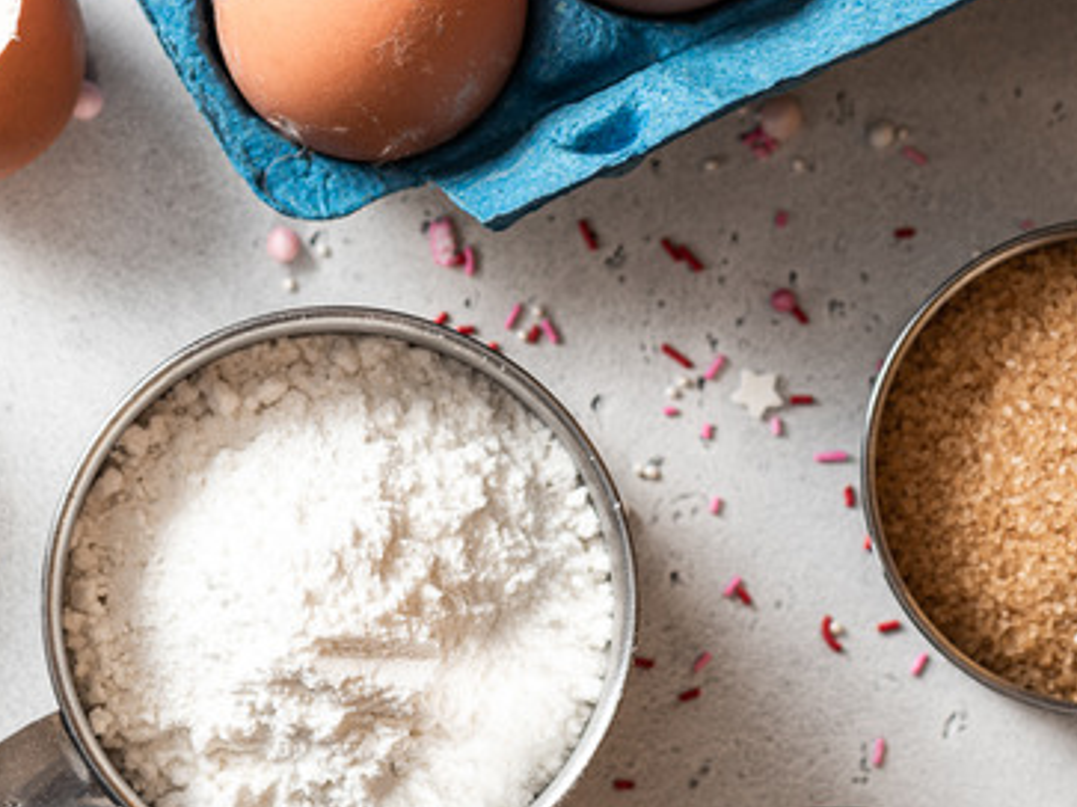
The true width of the metal rim of cup at pixel (x=499, y=384) is eight centimetres.
The z-distance from the camera to the pile of flour is thirty-four centimetres.
From the lens, the metal rim of cup at pixel (x=499, y=384) is about thirty-six centimetres away.
